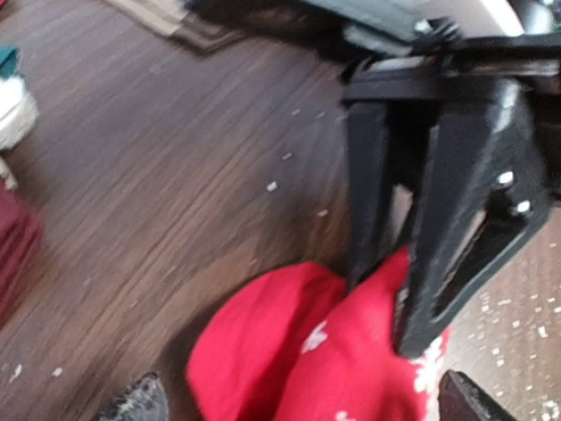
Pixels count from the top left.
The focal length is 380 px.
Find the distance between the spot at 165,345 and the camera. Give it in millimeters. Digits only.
124

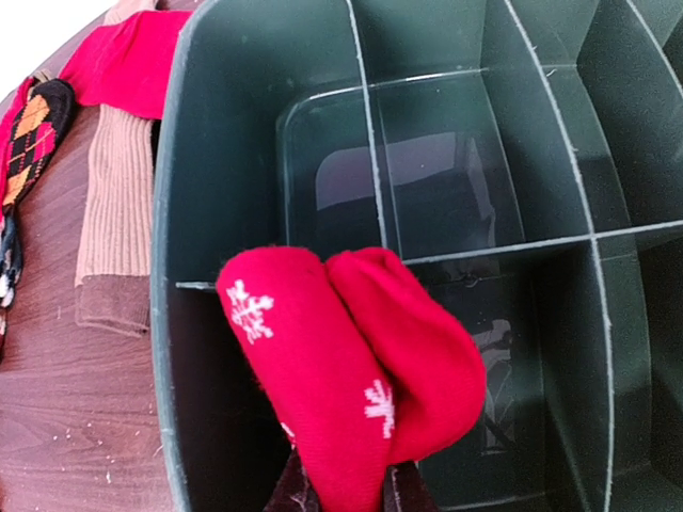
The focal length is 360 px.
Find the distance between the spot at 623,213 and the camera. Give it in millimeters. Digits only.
140

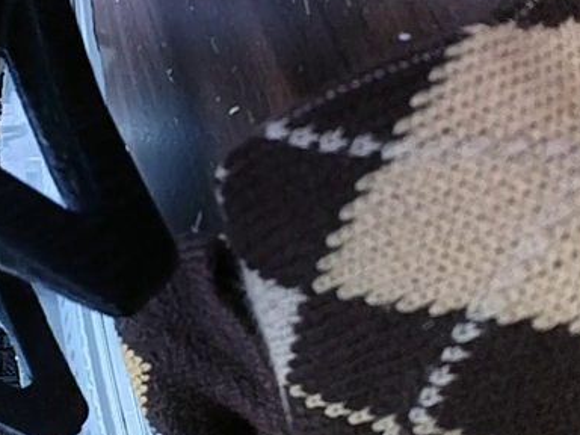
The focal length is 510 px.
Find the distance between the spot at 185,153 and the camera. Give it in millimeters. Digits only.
140

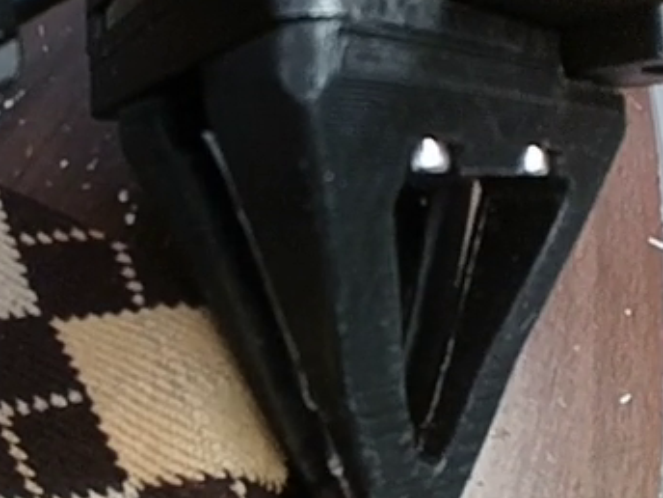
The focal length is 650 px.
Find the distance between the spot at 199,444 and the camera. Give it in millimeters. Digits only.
96

